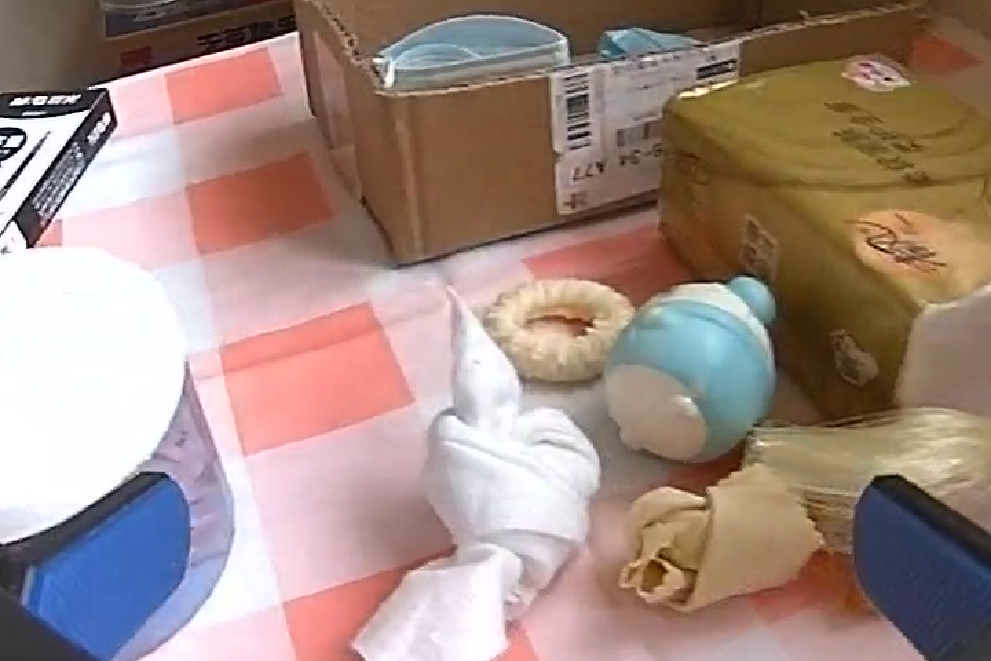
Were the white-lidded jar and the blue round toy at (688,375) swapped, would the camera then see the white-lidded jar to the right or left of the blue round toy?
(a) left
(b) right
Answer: b
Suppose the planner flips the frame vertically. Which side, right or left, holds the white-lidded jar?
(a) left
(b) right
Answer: a
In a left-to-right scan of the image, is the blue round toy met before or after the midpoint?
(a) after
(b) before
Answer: a
